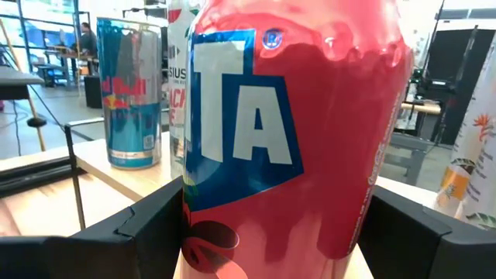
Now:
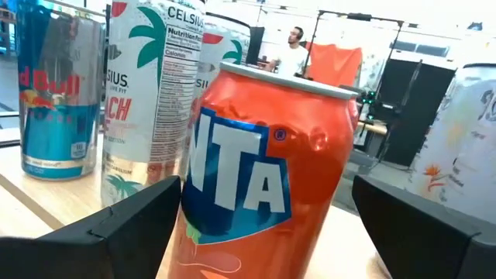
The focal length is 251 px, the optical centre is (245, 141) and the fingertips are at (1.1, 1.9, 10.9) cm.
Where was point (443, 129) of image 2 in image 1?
[489, 78]
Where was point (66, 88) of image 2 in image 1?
[136, 90]
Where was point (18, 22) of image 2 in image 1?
[99, 42]
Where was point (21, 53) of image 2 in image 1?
[103, 65]
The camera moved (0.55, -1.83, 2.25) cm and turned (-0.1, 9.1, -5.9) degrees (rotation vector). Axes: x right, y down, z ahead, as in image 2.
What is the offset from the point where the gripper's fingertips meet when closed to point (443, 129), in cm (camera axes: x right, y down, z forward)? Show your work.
In image 1: (489, 78)
Lens distortion: small
With the camera's turn undone = (489, 78) rotated by (0.1, -9.1, 5.9) degrees = (426, 106)
Shift in y = 106 - 129 = -23 px
Pixels from centre = 106 - 141 = -35 px
Depth = (focal length · move down - pixels from centre · move ahead) / shift = (251 · (-1.83) - (-35) · 2.25) / (-23) = (-459.33 - (-78.75)) / (-23) = -380.58 / (-23) = 16.5 cm
Right of the camera ≈ 13.2 cm
Down from the camera ≈ -0.8 cm
From the fingertips = (right, down, depth) - fingertips = (13.2, -0.8, 16.5) - (1.1, 1.9, 10.9) = (12.1, -2.7, 5.6) cm
Between the fingers? no
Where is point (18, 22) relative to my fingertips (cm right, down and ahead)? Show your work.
In image 1: (99, 42)
Lens distortion: small
With the camera's turn undone = (99, 42) rotated by (0.1, -9.1, 5.9) degrees = (53, 12)
Shift in x = 53 - 18 = 35 px
Pixels from centre = 53 - 245 = -192 px
Depth = (focal length · move right - pixels from centre · move ahead) / shift = (251 · 0.55 - (-192) · 2.25) / 35 = (138.05 - (-432)) / 35 = 570.05 / 35 = 16.3 cm
Right of the camera ≈ -14.9 cm
Down from the camera ≈ -7.8 cm
From the fingertips = (right, down, depth) - fingertips = (-14.9, -7.8, 16.3) - (1.1, 1.9, 10.9) = (-16.0, -9.7, 5.4) cm
Between the fingers? no
